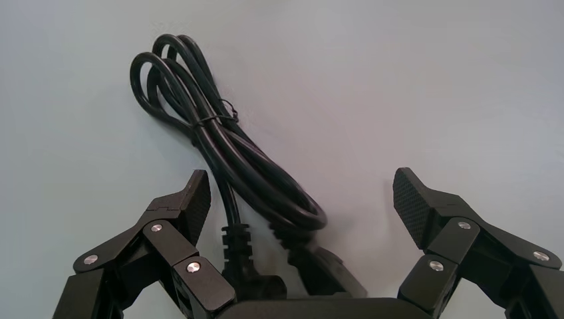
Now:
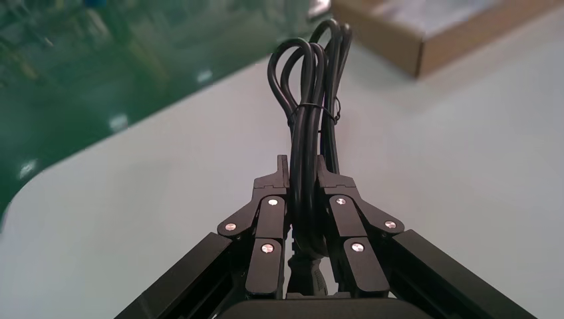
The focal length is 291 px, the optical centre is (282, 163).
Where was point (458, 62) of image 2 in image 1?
out of view
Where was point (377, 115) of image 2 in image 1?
out of view
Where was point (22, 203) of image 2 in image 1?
out of view
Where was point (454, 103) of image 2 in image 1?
out of view
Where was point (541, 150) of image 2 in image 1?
out of view
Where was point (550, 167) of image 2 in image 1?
out of view
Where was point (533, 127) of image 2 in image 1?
out of view
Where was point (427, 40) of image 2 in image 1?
out of view
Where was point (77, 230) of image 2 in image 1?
out of view
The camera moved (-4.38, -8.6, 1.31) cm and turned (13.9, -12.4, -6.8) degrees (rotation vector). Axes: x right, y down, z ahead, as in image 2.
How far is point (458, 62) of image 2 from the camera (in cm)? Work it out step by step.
Match in image 1: out of view, so can't triangulate
Depth by eye ≈ 29.4 cm
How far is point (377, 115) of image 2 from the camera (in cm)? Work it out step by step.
Match in image 1: out of view, so can't triangulate
Depth by eye ≈ 27.9 cm
